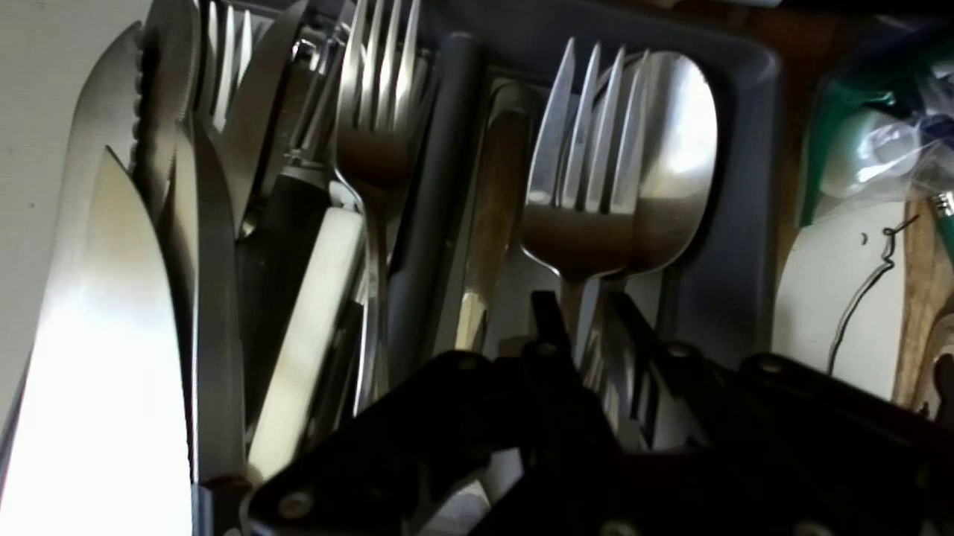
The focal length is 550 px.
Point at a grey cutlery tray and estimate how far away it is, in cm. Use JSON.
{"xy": [713, 313], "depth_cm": 19.1}
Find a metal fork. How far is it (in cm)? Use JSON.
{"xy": [581, 199], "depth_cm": 19.3}
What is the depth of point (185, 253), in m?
0.176
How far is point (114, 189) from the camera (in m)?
0.174
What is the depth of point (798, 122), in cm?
20.4
